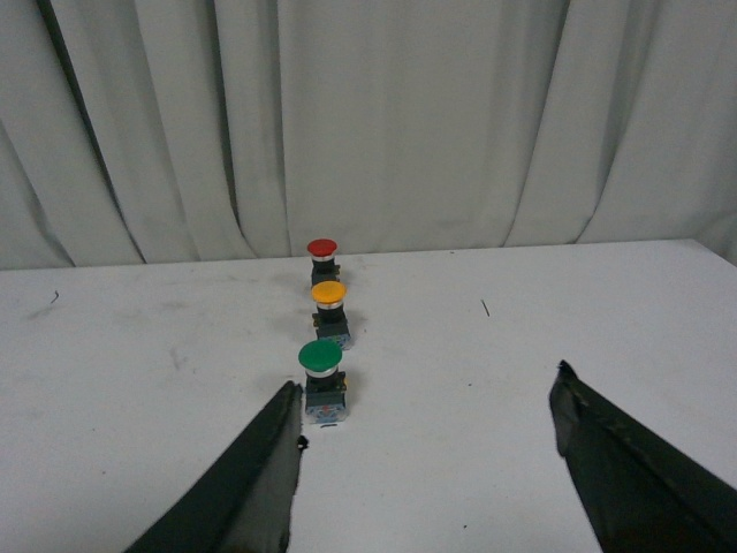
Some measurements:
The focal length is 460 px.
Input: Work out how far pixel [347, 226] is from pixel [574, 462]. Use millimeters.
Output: Looks like 615 millimeters.
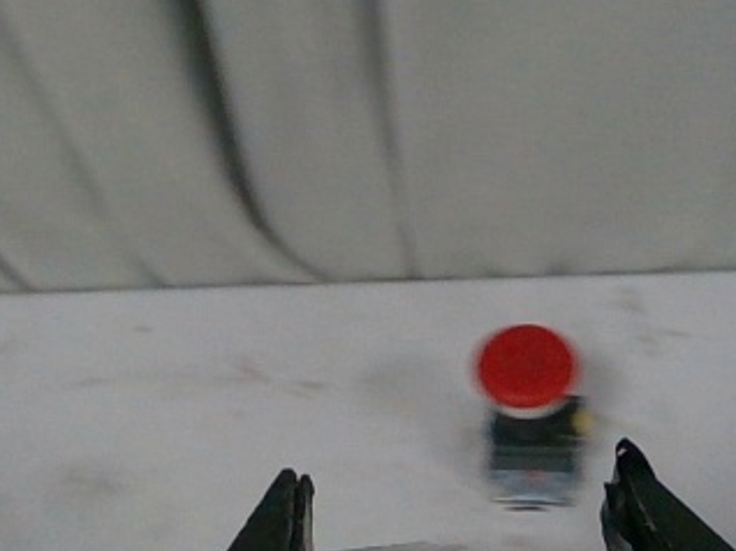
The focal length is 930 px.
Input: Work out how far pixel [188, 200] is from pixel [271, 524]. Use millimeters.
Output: Looks like 360 millimeters.
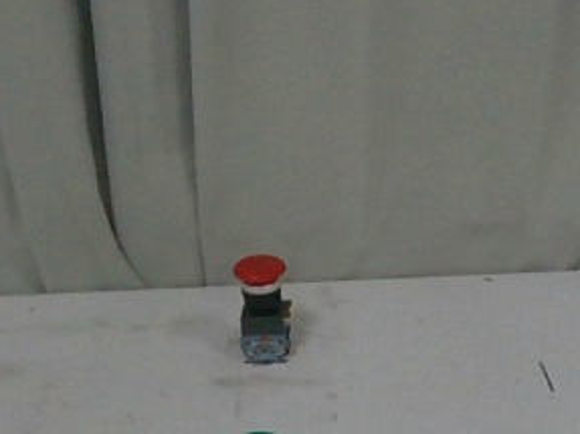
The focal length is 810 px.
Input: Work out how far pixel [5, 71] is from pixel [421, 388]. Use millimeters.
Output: Looks like 378 millimeters.
